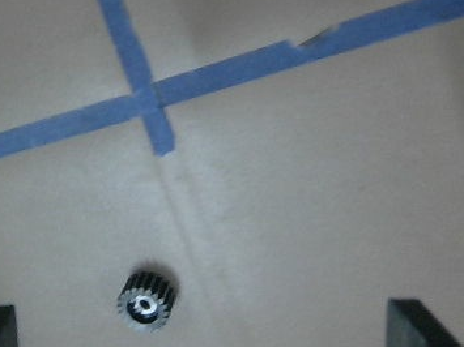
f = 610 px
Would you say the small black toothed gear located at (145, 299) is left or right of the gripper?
left
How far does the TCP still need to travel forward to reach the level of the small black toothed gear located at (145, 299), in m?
0.090
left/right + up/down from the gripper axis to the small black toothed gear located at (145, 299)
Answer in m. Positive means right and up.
-0.015, -0.037
